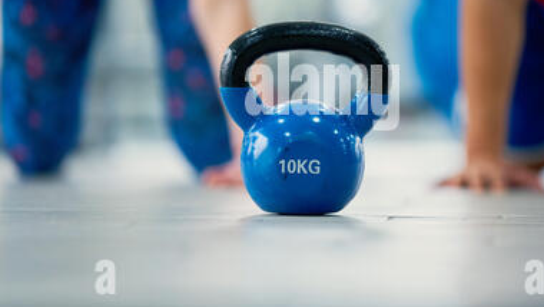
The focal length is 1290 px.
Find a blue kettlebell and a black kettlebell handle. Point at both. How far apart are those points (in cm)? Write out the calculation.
Blue kettlebell: at (302, 129), depth: about 163.5 cm
Black kettlebell handle: at (302, 42), depth: about 166.3 cm
Offset across the image: about 11.2 cm
Depth offset = 166.3 - 163.5 = 2.8 cm
Straight-line distance = sqrt(offset across the image^2 + depth offset^2) = sqrt(11.2^2 + 2.8^2) = 11.5 cm
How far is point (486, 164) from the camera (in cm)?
204.5
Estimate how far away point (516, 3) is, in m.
2.082
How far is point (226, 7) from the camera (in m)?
2.113
